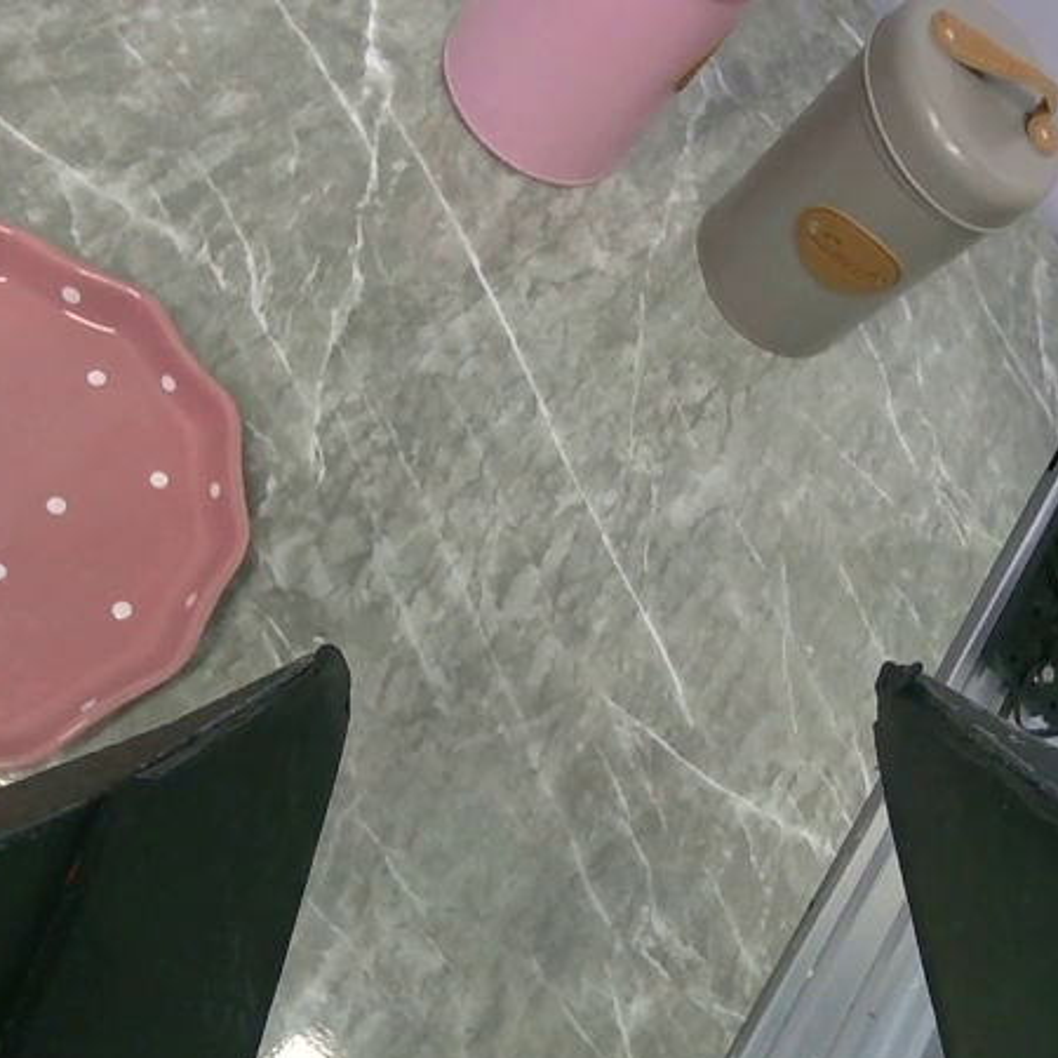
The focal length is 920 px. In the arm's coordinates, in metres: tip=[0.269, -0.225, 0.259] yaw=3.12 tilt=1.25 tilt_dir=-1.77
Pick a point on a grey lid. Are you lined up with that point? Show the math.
Grey lid: at (948, 123)
Going straight down, the gripper lands at: (338, 790)
Error right in the image ≈ 0.185 m
Error up in the image ≈ 0.268 m
Image right, in the arm's axes = (cos(yaw), sin(yaw)) = (cos(3.12), sin(3.12)) = (-1.000, 0.022)
Image up, in the arm's axes = (-sin(yaw), cos(yaw)) = (-0.022, -1.000)
Move = error right × image right + error up × image up = 0.185 × (-1.000, 0.022) + 0.268 × (-0.022, -1.000) = (-0.191, -0.264) m
Target = tip + move = (0.269, -0.225) + (-0.191, -0.264) = (0.078, -0.489) m
Distance to move = √((-0.191)² + (-0.264)²) = 0.326 m
Lined up (within 0.02 m)? 0.326 ≥ 0.02, so no
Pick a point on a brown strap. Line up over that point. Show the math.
Brown strap: at (955, 34)
Going straight down, the gripper lands at: (338, 790)
Error right in the image ≈ 0.186 m
Error up in the image ≈ 0.309 m
Image right, in the arm's axes = (cos(yaw), sin(yaw)) = (cos(3.12), sin(3.12)) = (-1.000, 0.022)
Image up, in the arm's axes = (-sin(yaw), cos(yaw)) = (-0.022, -1.000)
Move = error right × image right + error up × image up = 0.186 × (-1.000, 0.022) + 0.309 × (-0.022, -1.000) = (-0.193, -0.305) m
Target = tip + move = (0.269, -0.225) + (-0.193, -0.305) = (0.076, -0.530) m
Distance to move = √((-0.193)² + (-0.305)²) = 0.361 m
Lined up before moving (within 0.02 m)? 0.361 ≥ 0.02, so no
